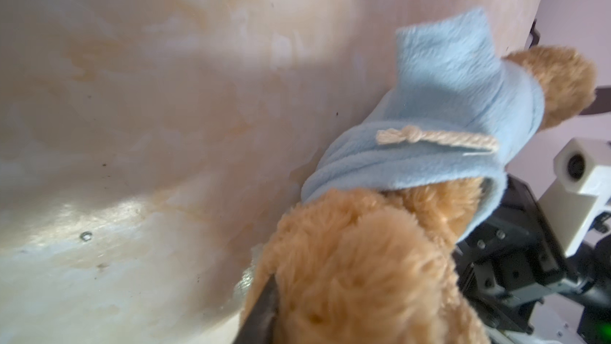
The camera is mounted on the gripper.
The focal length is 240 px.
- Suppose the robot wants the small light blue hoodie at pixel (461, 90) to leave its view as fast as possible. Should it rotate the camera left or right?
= left
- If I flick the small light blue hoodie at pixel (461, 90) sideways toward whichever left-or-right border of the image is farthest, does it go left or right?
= left
